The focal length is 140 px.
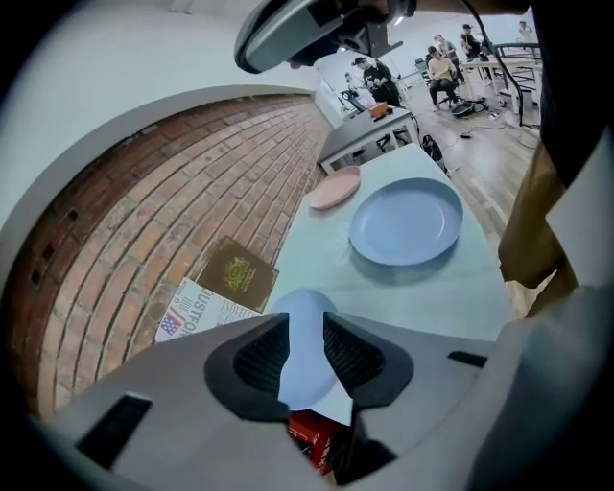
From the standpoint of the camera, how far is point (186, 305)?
298 mm

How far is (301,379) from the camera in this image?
242 mm

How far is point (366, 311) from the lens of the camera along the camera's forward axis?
0.850 ft

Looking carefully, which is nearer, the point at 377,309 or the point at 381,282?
the point at 377,309

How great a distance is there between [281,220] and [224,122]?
0.600 m

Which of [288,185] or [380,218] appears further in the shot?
[288,185]

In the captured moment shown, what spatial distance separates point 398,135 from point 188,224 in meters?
3.188

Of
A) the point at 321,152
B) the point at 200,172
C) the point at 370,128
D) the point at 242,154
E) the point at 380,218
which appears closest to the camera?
the point at 380,218

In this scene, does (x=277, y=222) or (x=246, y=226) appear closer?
(x=246, y=226)

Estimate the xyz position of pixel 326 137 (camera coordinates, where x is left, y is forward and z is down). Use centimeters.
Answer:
(-27.4, 164.4, -139.1)

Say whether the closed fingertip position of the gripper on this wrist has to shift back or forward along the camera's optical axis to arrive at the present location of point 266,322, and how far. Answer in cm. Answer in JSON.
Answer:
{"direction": "back", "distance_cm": 2.2}

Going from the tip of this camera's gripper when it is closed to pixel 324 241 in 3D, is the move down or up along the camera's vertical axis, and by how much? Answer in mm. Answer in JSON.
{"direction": "up", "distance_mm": 63}

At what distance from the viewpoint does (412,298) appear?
0.708 feet

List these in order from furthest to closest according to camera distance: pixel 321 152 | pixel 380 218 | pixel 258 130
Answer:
pixel 321 152 → pixel 258 130 → pixel 380 218

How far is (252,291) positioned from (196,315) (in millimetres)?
184

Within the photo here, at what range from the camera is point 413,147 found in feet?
1.438

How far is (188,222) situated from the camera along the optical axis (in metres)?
0.388

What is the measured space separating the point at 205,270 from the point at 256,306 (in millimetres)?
197

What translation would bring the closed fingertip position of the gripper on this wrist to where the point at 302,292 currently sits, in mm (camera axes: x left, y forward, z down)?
(16, 292, 83)

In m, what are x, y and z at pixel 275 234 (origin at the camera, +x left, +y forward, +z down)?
(0.136, 0.658, -0.044)

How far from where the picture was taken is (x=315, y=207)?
0.598 m

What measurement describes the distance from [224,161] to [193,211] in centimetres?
27.5

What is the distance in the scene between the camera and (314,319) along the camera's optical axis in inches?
12.71

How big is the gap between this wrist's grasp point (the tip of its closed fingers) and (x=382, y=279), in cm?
22.4

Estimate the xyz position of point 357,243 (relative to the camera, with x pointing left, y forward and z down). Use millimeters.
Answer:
(-123, 335, -2)

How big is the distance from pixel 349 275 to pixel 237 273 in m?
0.326

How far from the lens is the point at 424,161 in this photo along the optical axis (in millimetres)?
367
